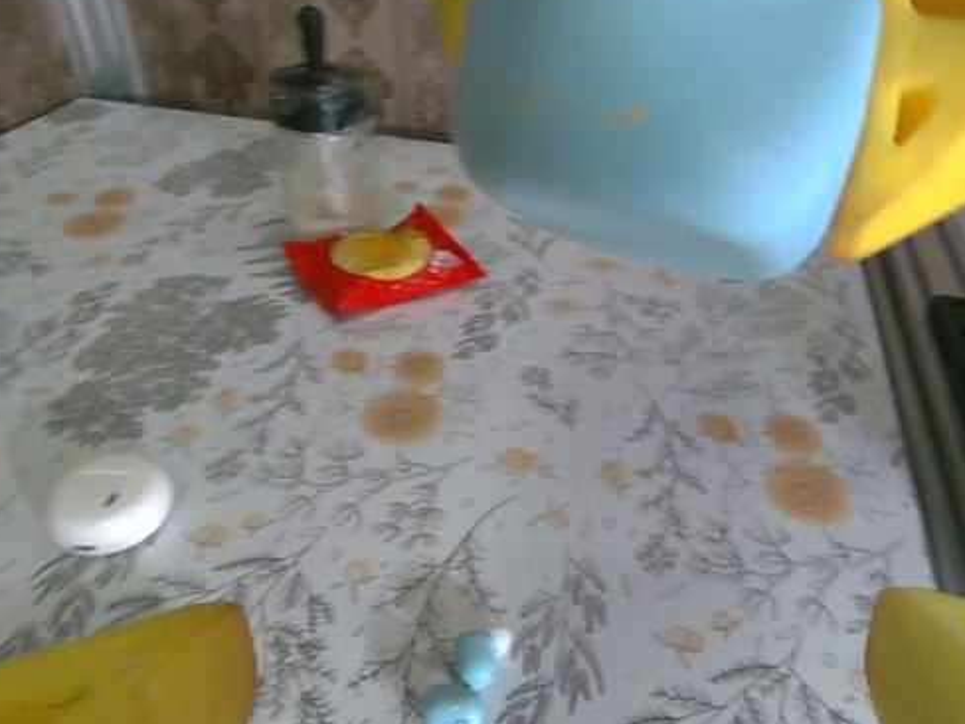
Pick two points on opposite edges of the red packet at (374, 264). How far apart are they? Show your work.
True span ≈ 10.1 cm
Opposite edges: (303, 283), (458, 242)
Span in the image = √((458 − 303)² + (283 − 242)²) = 160 px
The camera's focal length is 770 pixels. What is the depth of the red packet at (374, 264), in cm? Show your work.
Distance = focal length × true span ÷ span in the image = 770 × 10.1 ÷ 160 = 48.6 cm
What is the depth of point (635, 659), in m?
0.292
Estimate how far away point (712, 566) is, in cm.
32.9
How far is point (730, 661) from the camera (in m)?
0.293
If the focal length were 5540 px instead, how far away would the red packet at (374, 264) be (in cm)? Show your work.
Distance = focal length × true span ÷ span in the image = 5540 × 10.1 ÷ 160 = 349.7 cm
